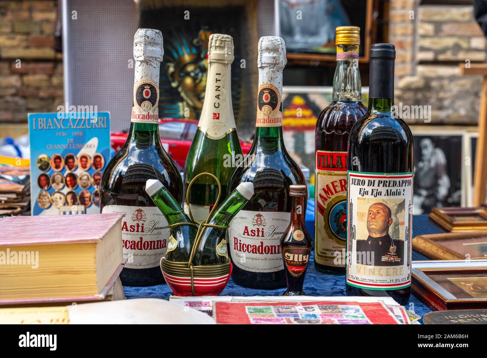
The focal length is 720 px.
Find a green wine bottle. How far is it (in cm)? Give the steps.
Pixel: (265, 180)
Endpoints: (257, 287), (275, 38)
Size in pixels = √((275 − 257)² + (287 − 38)²) = 250 px
True size ≈ 32.0 cm
Distance = focal length × true size / size in pixels = 720 × 32.0 / 250 = 92.2 cm
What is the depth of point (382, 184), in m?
0.844
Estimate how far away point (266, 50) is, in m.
0.917
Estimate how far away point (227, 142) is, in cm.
103.6
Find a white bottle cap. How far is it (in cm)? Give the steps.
Pixel: (272, 52)
Endpoints: (267, 36), (276, 68)
Size in pixels = √((276 − 267)² + (68 − 36)²) = 33 px
True size ≈ 4.2 cm
Distance = focal length × true size / size in pixels = 720 × 4.2 / 33 = 91.6 cm
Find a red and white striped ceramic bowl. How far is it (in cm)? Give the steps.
Pixel: (199, 284)
Endpoints: (167, 284), (227, 282)
Size in pixels = √((227 − 167)² + (284 − 282)²) = 60 px
True size ≈ 7.2 cm
Distance = focal length × true size / size in pixels = 720 × 7.2 / 60 = 86.4 cm
